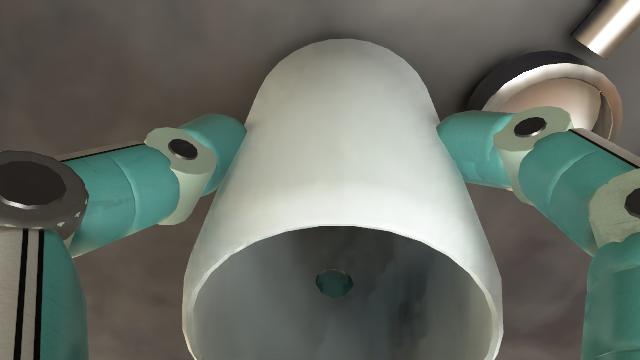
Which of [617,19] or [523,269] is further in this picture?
[523,269]

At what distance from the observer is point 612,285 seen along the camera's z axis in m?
0.063

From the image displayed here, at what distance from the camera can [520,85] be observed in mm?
154

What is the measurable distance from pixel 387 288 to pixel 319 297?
2.1 cm

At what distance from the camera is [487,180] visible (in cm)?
10.9

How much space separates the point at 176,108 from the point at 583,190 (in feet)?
0.524

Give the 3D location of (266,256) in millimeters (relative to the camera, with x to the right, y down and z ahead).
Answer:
(-17, 24, 145)

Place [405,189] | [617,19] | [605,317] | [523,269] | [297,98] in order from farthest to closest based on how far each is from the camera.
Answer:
[523,269], [617,19], [297,98], [405,189], [605,317]

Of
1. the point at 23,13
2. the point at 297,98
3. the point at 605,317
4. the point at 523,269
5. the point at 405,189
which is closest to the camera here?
the point at 605,317

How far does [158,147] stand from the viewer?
0.097 meters

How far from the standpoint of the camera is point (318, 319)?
5.36 inches

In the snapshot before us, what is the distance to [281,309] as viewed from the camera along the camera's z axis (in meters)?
0.134

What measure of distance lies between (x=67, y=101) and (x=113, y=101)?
0.065 feet

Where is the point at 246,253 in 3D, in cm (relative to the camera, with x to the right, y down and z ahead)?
(-2.2, 2.2, 13.7)

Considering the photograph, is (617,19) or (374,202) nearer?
(374,202)

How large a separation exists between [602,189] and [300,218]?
0.165ft

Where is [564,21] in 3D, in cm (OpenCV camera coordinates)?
(9.0, -5.9, 16.9)

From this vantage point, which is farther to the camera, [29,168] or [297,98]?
[297,98]

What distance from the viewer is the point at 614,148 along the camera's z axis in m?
0.084

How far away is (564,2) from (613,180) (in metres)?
0.117

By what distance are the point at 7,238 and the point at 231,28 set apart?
0.426 feet

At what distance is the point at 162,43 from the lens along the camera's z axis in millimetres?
179

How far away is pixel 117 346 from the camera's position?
0.923 feet
